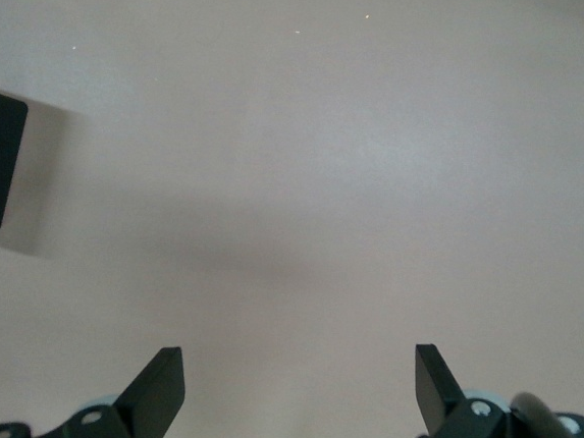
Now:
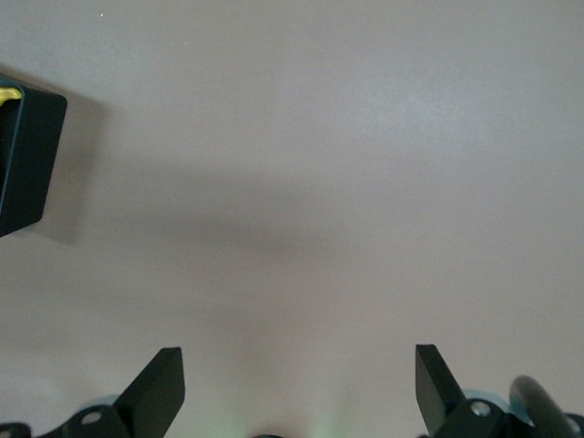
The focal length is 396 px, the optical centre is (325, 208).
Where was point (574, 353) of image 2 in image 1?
[522, 394]
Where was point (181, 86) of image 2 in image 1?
[147, 118]
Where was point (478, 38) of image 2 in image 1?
[431, 89]
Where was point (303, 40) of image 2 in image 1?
[268, 82]
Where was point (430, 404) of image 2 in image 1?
on the gripper
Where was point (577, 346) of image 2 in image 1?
[525, 387]
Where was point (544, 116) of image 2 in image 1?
[491, 164]
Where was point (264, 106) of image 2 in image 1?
[227, 142]
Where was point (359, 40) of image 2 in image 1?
[321, 85]
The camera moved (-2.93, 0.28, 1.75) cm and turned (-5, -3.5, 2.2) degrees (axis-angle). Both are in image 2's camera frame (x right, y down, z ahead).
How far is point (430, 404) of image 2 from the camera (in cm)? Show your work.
In image 1: it moves with the camera, so can't triangulate
Estimated depth ≈ 12.8 cm
